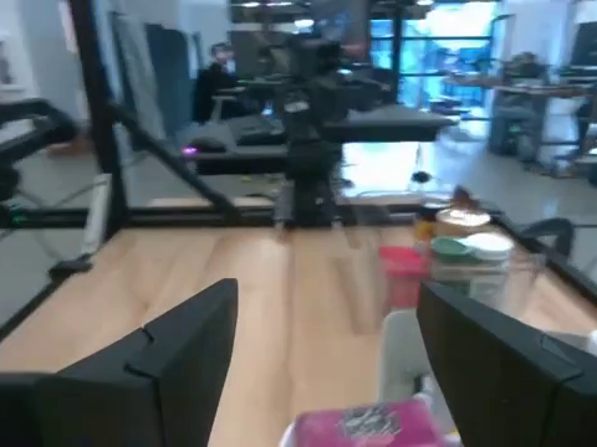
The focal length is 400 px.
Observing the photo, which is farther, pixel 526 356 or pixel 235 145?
pixel 235 145

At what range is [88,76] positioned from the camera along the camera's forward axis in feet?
2.191

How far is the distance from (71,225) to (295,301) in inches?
20.03

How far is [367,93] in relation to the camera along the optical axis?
1.805ft

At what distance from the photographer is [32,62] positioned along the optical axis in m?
4.238

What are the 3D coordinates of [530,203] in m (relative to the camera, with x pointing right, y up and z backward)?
(1.971, 0.174, -3.414)

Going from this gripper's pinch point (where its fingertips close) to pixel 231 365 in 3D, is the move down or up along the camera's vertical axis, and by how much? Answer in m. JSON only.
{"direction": "down", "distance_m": 0.129}

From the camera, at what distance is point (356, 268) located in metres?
0.612

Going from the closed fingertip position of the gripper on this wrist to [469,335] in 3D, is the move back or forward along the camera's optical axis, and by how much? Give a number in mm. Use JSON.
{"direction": "back", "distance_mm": 30}

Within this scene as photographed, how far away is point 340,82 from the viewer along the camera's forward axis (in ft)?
1.845

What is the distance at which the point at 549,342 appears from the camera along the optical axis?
69mm

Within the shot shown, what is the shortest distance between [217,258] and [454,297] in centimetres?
58.4

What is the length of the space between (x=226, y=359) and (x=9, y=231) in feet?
2.859

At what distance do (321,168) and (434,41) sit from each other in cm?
446.2

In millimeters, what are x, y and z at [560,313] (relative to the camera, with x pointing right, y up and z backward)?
(325, -112, -496)

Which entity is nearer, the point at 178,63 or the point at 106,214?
the point at 106,214

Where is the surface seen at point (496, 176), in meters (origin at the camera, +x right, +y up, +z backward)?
(2.050, 0.482, -4.159)

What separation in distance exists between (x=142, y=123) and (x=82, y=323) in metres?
0.376

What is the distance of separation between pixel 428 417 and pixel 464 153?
5424 millimetres

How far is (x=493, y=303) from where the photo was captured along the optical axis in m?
0.426

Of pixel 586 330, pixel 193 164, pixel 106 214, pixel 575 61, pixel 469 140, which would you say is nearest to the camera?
pixel 586 330

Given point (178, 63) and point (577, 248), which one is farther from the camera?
point (178, 63)

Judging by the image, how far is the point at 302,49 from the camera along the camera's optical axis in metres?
0.599

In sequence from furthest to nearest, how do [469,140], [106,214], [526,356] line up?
[469,140]
[106,214]
[526,356]

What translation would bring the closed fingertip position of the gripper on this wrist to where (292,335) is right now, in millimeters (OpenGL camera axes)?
(-17, -110, -354)

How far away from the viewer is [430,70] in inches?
180.61

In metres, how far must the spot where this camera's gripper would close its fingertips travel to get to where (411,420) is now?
0.127
